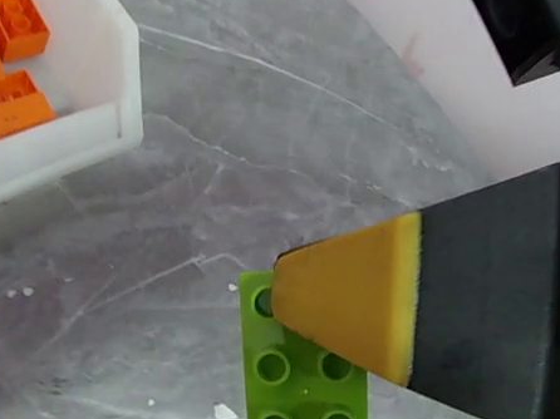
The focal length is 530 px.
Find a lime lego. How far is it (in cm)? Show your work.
Pixel: (308, 408)
Opposite edges: (245, 387), (367, 382)
Size in pixels = sqrt((367 - 245)**2 + (387 - 382)**2) = 122 px
Physical size ~ 3.0 cm
Distance from the camera = focal length * physical size / size in pixels = 530 * 3.0 / 122 = 13.0 cm
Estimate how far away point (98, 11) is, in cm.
25.7
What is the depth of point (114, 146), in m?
0.270
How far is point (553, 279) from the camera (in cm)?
10.1
